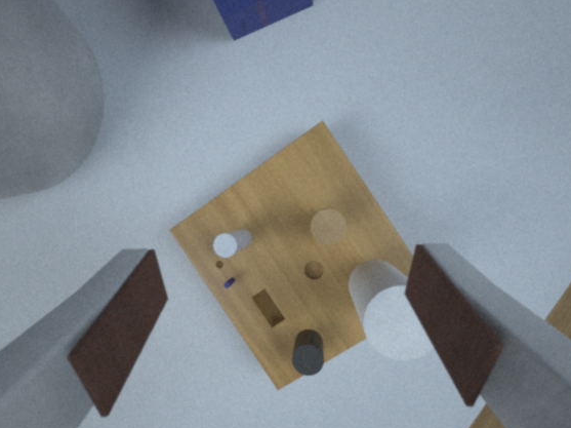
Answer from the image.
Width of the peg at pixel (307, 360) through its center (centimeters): 1.9
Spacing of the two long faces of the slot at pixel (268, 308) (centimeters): 1.1
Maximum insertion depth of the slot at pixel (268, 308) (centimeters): 1.1
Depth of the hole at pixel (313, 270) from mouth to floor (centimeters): 0.5
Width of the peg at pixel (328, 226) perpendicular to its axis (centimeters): 1.9
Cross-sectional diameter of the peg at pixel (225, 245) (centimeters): 1.3
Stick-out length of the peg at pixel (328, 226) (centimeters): 3.1
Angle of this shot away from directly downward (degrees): 7
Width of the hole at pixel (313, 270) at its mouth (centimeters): 1.3
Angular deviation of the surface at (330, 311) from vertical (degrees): 90
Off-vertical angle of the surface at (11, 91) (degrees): 4
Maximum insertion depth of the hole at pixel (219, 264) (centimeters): 0.3
